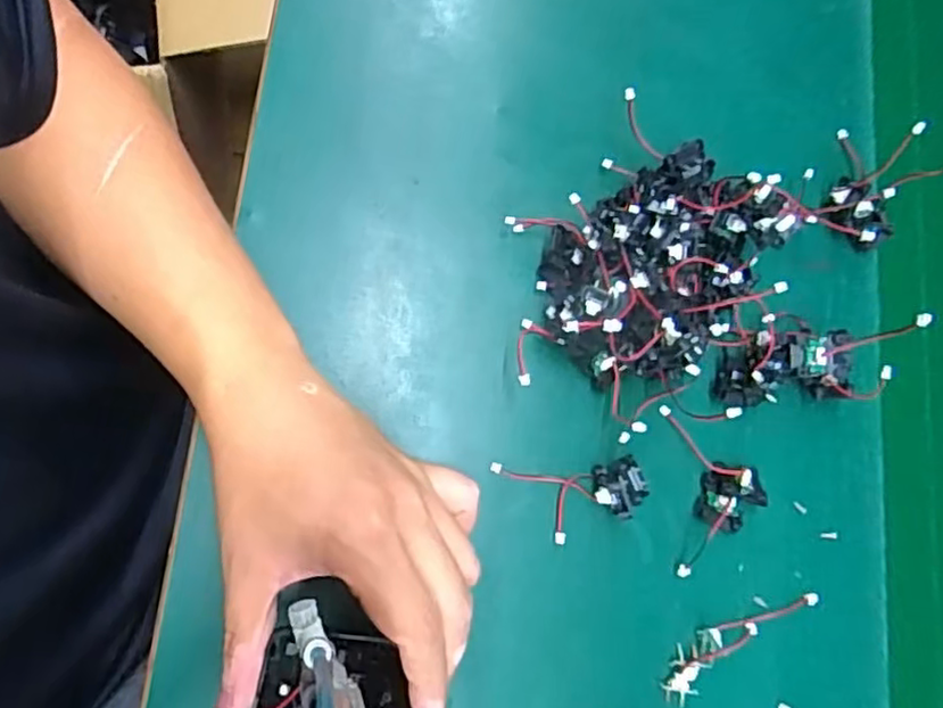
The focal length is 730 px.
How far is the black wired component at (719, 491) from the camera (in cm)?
36.1
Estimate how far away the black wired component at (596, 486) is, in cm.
35.5
